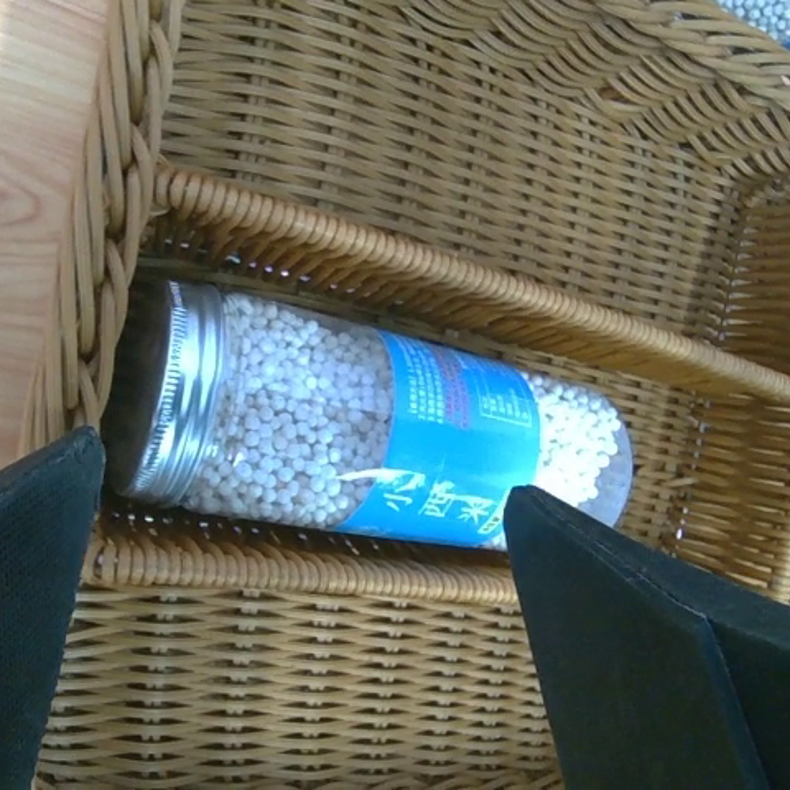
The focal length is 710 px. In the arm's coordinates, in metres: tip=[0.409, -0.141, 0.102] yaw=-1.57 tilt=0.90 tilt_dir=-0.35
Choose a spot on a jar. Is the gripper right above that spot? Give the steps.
Jar: at (295, 418)
Where the gripper would land: (263, 474)
Gap right in the picture ≈ 0.008 m
Gap up in the picture ≈ 0.014 m
Picture right, in the arm's axes = (cos(yaw), sin(yaw)) = (cos(-1.57), sin(-1.57)) = (0.001, -1.000)
Picture up, in the arm's axes = (-sin(yaw), cos(yaw)) = (1.000, 0.001)
Move = gap right · picture right + gap up · picture up = 0.008 · (0.001, -1.000) + 0.014 · (1.000, 0.001) = (0.014, -0.008) m
New position = tip + move = (0.409, -0.141) + (0.014, -0.008) = (0.423, -0.149) m
Length of the move = √(0.014² + (-0.008)²) = 0.016 m
Lined up (within 0.02 m)? 0.016 < 0.02, so yes
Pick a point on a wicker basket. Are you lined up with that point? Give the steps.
Wicker basket: at (576, 181)
Where the gripper would land: (263, 474)
Gap right in the picture ≈ 0.147 m
Gap up in the picture ≈ 0.101 m
Picture right, in the arm's axes = (cos(yaw), sin(yaw)) = (cos(-1.57), sin(-1.57)) = (0.001, -1.000)
Picture up, in the arm's axes = (-sin(yaw), cos(yaw)) = (1.000, 0.001)
Move = gap right · picture right + gap up · picture up = 0.147 · (0.001, -1.000) + 0.101 · (1.000, 0.001) = (0.101, -0.147) m
New position = tip + move = (0.409, -0.141) + (0.101, -0.147) = (0.510, -0.288) m
Length of the move = √(0.101² + (-0.147)²) = 0.178 m
Lined up (within 0.02 m)? 0.178 ≥ 0.02, so no
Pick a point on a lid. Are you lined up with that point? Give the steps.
Lid: at (160, 415)
Where the gripper would land: (263, 474)
Gap right in the picture ≈ -0.025 m
Gap up in the picture ≈ 0.015 m
Picture right, in the arm's axes = (cos(yaw), sin(yaw)) = (cos(-1.57), sin(-1.57)) = (0.001, -1.000)
Picture up, in the arm's axes = (-sin(yaw), cos(yaw)) = (1.000, 0.001)
Move = gap right · picture right + gap up · picture up = -0.025 · (0.001, -1.000) + 0.015 · (1.000, 0.001) = (0.015, 0.025) m
New position = tip + move = (0.409, -0.141) + (0.015, 0.025) = (0.424, -0.116) m
Length of the move = √(0.015² + 0.025²) = 0.029 m
Lined up (within 0.02 m)? 0.029 ≥ 0.02, so no
